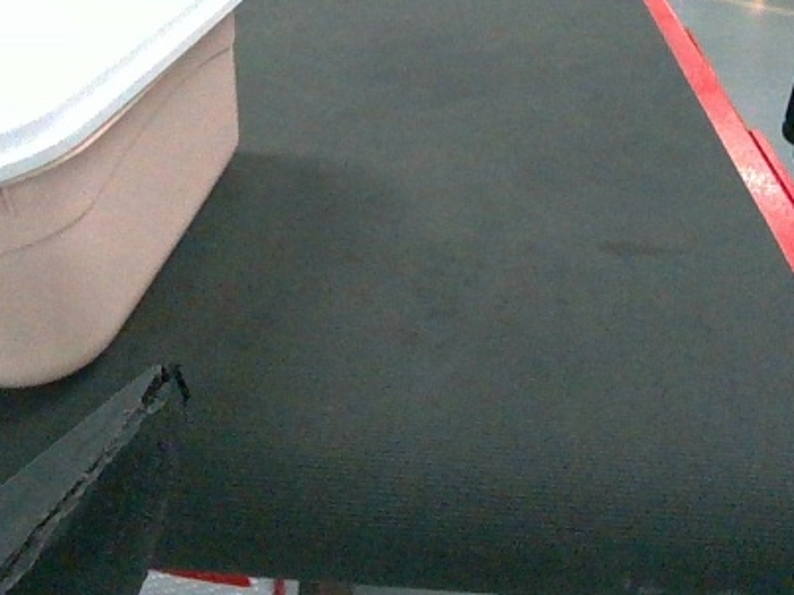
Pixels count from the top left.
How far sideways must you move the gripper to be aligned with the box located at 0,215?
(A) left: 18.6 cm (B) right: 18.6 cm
A

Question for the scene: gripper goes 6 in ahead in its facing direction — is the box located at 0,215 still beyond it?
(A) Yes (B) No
A

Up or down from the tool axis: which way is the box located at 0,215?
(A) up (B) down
B

